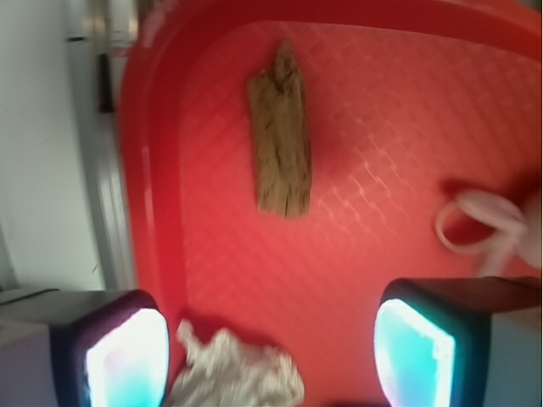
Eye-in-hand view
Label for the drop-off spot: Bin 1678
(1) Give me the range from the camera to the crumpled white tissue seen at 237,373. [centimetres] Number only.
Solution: 14
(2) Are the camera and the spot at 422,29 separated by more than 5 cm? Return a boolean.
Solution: true
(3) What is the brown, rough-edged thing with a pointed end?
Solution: It looks like a small piece of wood.
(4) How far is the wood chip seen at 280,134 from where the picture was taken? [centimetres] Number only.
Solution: 11
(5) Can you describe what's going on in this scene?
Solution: A gripper is held over a red surface with a textured pattern and a raised rim. A brown piece of wood lies on it, with something white and crumpled near the bottom and a pale pinkish looped object at the right. A whitish surface with a metallic edge runs along the left side.
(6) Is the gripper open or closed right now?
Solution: It's open.
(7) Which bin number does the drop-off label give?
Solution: Bin 1678.
